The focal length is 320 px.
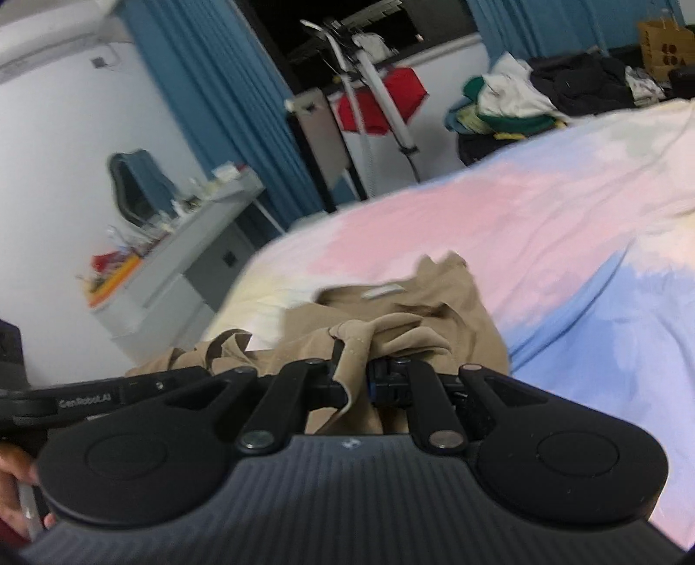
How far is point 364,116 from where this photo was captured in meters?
1.236

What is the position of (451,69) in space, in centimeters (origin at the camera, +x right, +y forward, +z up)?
(48.2, 130.1, 99.0)

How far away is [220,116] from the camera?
181.9 centimetres

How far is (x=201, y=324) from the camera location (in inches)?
56.33

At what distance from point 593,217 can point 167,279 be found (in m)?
1.533

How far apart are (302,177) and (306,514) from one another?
2088 mm

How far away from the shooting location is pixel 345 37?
89.6 cm

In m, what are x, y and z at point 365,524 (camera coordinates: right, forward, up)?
(0.002, 0.041, -0.041)

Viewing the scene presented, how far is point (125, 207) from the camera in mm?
1475

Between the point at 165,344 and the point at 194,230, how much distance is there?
62.0 centimetres

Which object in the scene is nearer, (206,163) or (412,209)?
(412,209)

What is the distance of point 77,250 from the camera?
3.762 ft

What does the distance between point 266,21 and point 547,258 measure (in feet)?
7.232

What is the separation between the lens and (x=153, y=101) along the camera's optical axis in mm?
1717

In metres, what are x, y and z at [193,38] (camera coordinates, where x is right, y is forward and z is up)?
(-1.021, 1.470, 1.488)

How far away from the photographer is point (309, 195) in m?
2.060

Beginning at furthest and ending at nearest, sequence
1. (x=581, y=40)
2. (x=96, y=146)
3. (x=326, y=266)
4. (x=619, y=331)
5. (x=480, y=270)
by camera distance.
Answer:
1. (x=96, y=146)
2. (x=581, y=40)
3. (x=326, y=266)
4. (x=480, y=270)
5. (x=619, y=331)

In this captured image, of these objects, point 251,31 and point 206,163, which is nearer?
point 251,31

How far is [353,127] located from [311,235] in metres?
0.865

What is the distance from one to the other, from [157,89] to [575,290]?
2578mm

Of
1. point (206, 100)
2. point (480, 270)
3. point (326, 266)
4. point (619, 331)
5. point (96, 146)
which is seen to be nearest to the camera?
point (619, 331)

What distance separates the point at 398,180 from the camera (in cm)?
165.2

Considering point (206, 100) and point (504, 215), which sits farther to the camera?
point (206, 100)
